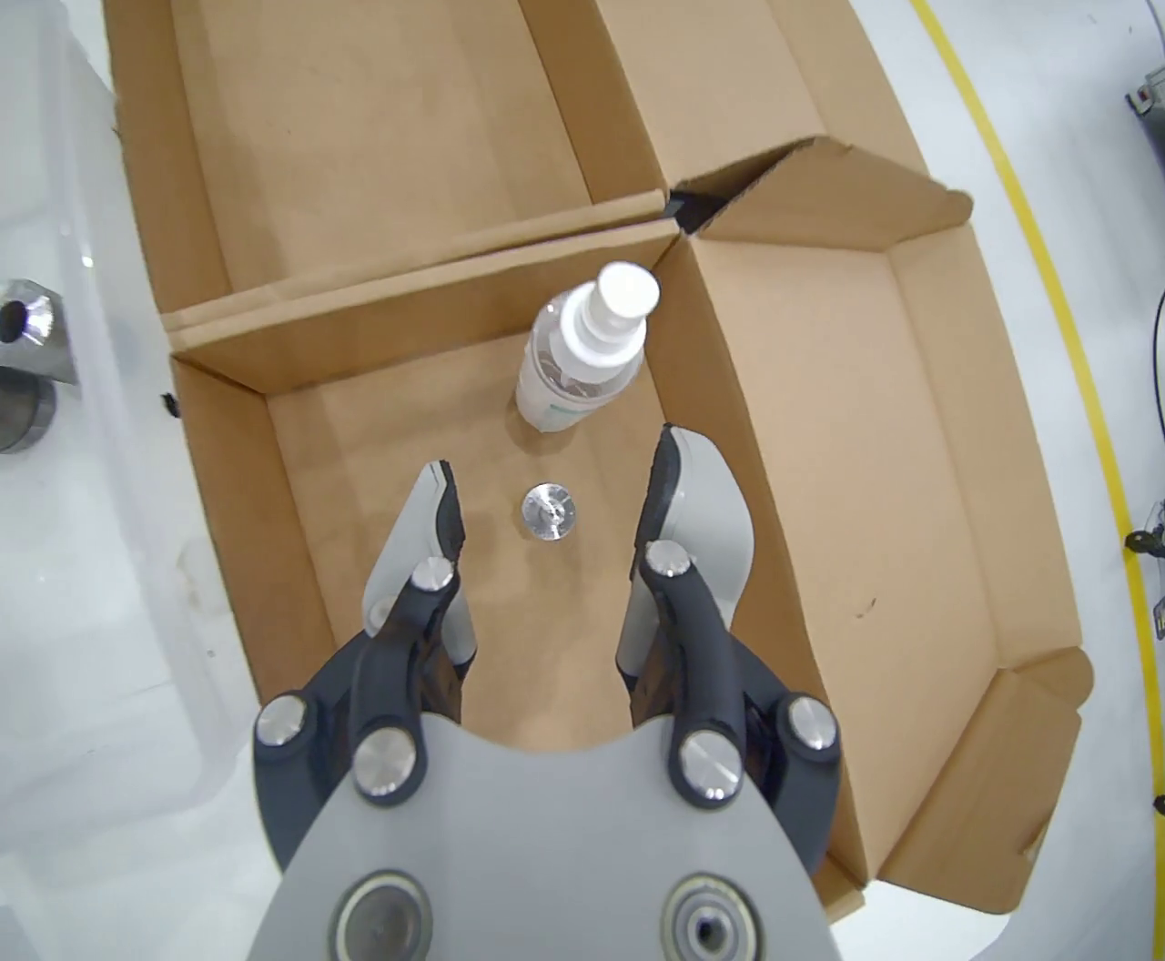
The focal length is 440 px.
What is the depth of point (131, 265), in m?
0.212
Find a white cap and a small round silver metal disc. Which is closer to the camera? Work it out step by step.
White cap: pixel (584, 353), depth ≈ 12.7 cm
Small round silver metal disc: pixel (551, 511), depth ≈ 22.5 cm
Comparison: 12.7 < 22.5
Closer: white cap
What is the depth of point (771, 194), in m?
0.179
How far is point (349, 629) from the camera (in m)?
0.214
